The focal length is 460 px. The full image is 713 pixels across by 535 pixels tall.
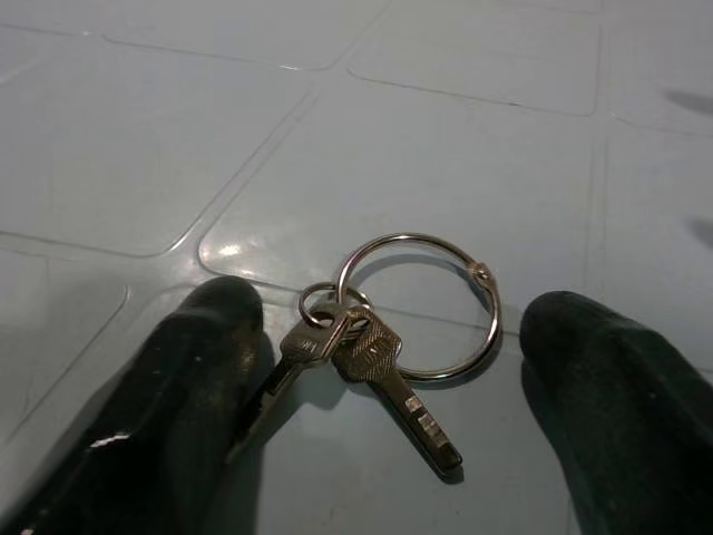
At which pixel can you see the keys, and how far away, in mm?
(383, 333), 104 mm

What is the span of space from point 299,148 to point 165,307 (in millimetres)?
73

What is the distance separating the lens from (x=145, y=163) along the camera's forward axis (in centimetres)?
14.8

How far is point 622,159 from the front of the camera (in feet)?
0.539

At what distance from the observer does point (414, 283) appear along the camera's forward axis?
0.120 m

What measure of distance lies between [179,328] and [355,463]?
45 mm

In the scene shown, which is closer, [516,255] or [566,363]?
[566,363]

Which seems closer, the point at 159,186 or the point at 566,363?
the point at 566,363

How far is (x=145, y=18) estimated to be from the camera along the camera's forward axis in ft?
0.712

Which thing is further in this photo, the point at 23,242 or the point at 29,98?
the point at 29,98

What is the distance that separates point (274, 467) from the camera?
3.50 inches

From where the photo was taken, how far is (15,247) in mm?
121

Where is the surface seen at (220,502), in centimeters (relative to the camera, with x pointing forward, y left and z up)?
(8.4, 2.7, -4.5)

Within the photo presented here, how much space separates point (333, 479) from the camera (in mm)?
88

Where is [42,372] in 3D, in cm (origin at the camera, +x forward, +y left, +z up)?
(9.8, 7.0, -2.4)

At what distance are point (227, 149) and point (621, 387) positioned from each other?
13.5 centimetres

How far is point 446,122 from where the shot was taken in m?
0.173
